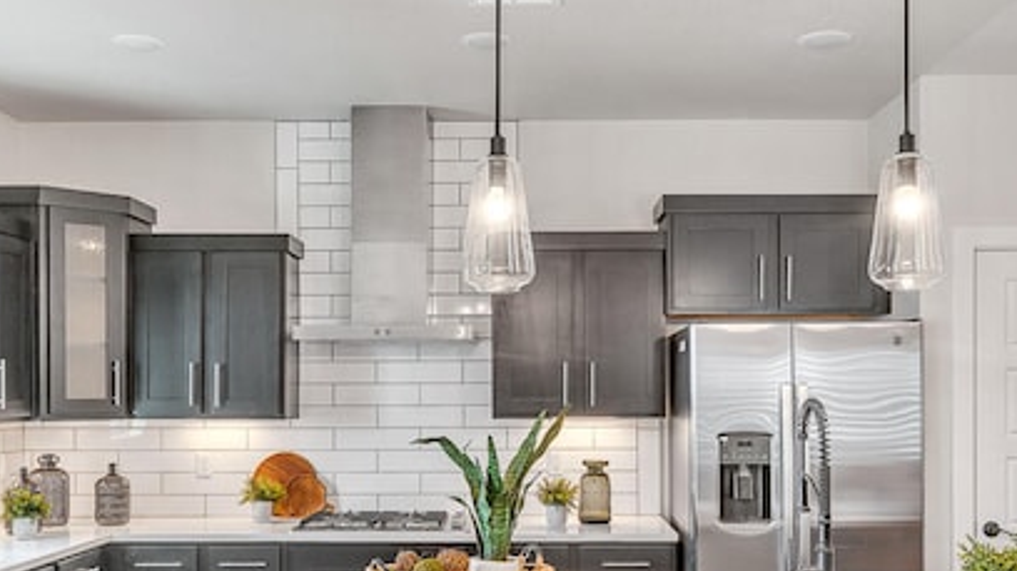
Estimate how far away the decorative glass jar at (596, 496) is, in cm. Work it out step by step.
Opposite edges: (594, 459), (594, 525)
Real size ≈ 29.9 cm
Apparent size = 525 − 459 = 66 px
Focal length ≈ 1100 px
Depth = focal length × real size / apparent size = 1100 × 29.9 / 66 = 498.3 cm
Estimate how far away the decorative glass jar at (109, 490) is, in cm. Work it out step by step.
Opposite edges: (111, 462), (111, 526)
Real size ≈ 29.7 cm
Apparent size = 526 − 462 = 64 px
Depth = focal length × real size / apparent size = 1100 × 29.7 / 64 = 510.5 cm
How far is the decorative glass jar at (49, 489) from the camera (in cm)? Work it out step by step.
Opposite edges: (42, 454), (64, 526)
Real size ≈ 33.6 cm
Apparent size = √((64 − 42)² + (526 − 454)²) = 75 px
Depth = focal length × real size / apparent size = 1100 × 33.6 / 75 = 492.8 cm
